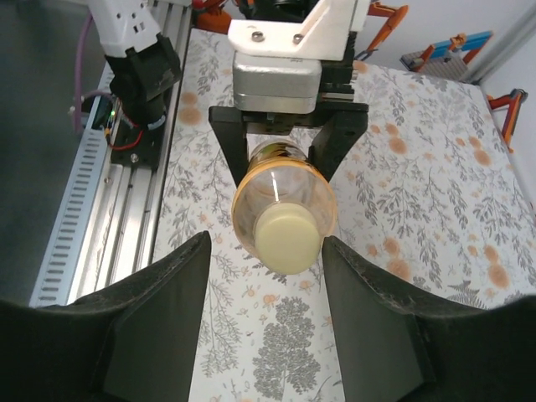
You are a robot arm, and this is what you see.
<question>Fingertips to the pale yellow cap, what's the distance? [cm]</question>
<answer>about 1.0 cm</answer>
